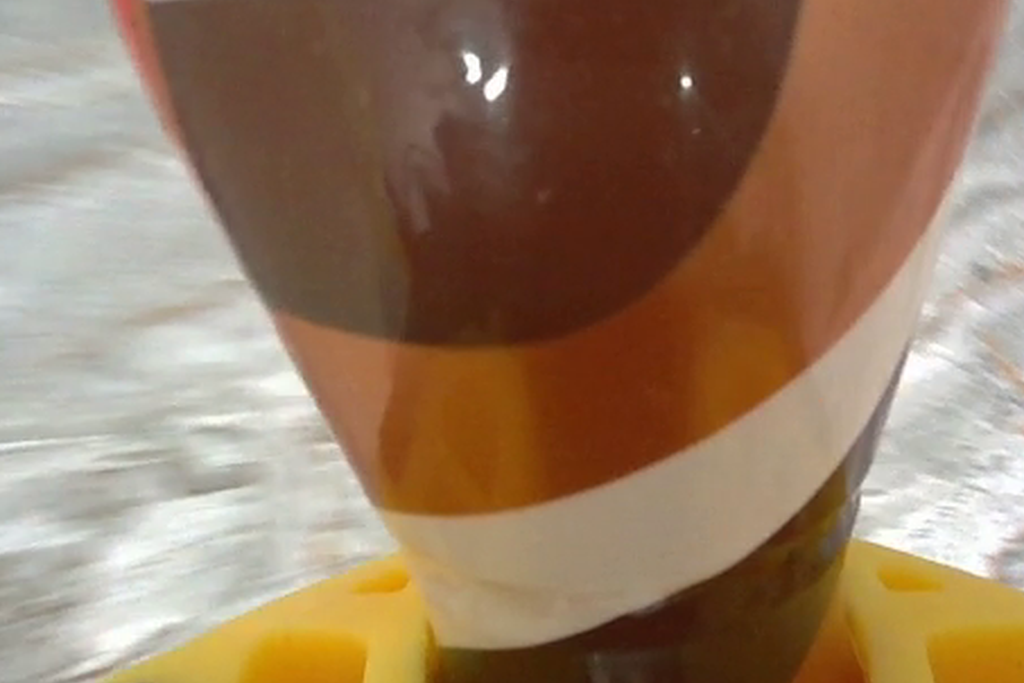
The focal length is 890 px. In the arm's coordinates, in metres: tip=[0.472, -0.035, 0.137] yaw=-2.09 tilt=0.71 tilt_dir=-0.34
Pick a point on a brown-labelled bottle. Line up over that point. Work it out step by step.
Brown-labelled bottle: at (573, 143)
Where the gripper would land: (650, 588)
Offset right in the picture ≈ 0.006 m (as if seen from straight overhead; perspective puts the point's pixel left of the landing spot)
Offset up in the picture ≈ 0.029 m
Picture right, in the arm's axes = (cos(yaw), sin(yaw)) = (cos(-2.09), sin(-2.09)) = (-0.496, -0.868)
Picture up, in the arm's axes = (-sin(yaw), cos(yaw)) = (0.868, -0.496)
Move = offset right × picture right + offset up × picture up = 0.006 × (-0.496, -0.868) + 0.029 × (0.868, -0.496) = (0.022, -0.020) m
New position = tip + move = (0.472, -0.035) + (0.022, -0.020) = (0.494, -0.055) m
Distance to move = √(0.022² + (-0.020)²) = 0.030 m
Lined up before moving (within 0.02 m)? 0.030 ≥ 0.02, so no
